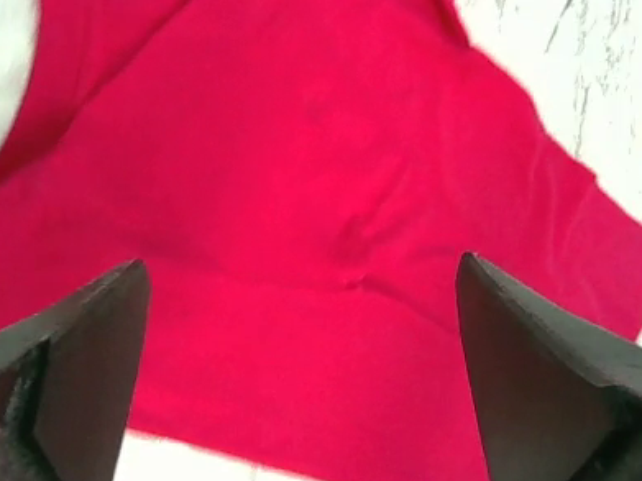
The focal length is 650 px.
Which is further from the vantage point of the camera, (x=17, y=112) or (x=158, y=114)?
(x=158, y=114)

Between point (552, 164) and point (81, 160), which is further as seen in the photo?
point (552, 164)

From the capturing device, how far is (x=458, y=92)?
1.463 ft

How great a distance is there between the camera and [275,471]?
414 millimetres

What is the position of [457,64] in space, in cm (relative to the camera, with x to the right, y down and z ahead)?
(9.4, -12.2, 44.0)

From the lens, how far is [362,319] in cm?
42.9

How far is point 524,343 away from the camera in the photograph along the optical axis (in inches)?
4.16

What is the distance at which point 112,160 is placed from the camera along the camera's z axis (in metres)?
0.307

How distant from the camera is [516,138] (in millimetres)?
496

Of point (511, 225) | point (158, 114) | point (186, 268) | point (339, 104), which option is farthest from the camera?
point (511, 225)

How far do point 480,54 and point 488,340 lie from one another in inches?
14.52

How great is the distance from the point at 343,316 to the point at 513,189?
0.184m

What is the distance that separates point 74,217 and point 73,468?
0.217 meters

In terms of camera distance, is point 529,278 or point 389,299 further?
point 529,278

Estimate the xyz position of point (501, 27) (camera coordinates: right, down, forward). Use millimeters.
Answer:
(135, -159, 471)

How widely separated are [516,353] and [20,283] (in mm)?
250

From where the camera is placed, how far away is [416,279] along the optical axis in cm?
45.5

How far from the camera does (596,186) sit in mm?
588

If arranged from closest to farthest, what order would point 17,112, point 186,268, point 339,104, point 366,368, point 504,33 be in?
point 17,112 → point 186,268 → point 339,104 → point 366,368 → point 504,33

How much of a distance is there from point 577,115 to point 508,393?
0.496 meters

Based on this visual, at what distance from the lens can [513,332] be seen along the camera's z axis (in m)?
0.111

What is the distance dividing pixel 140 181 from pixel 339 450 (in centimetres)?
23.2

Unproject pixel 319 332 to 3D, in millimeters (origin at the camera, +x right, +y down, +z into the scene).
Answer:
(-1, 57, 409)
